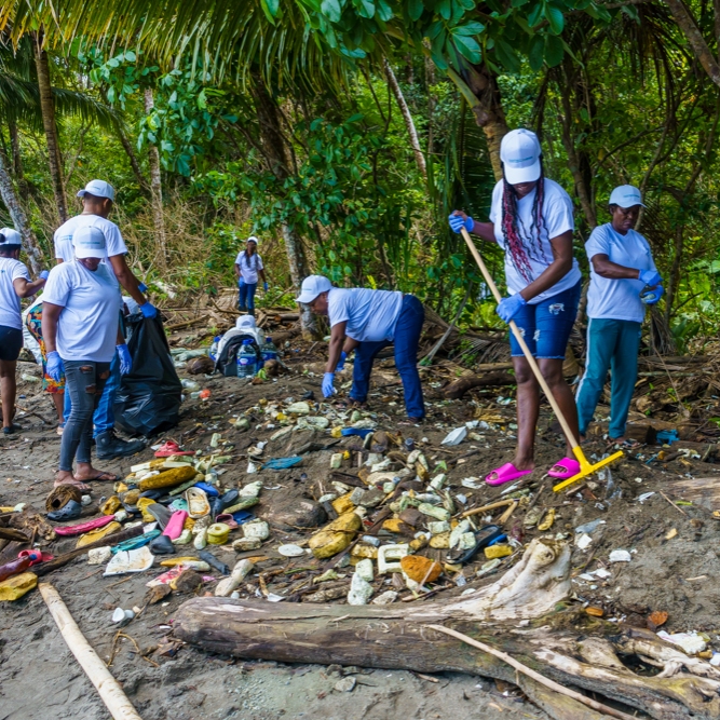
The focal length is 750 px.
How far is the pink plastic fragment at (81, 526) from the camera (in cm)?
427.7
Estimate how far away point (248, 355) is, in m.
7.156
